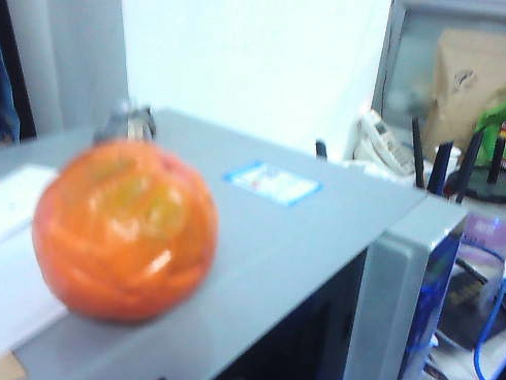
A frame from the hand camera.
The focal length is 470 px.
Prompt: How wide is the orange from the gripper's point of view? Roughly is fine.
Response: ~72 mm

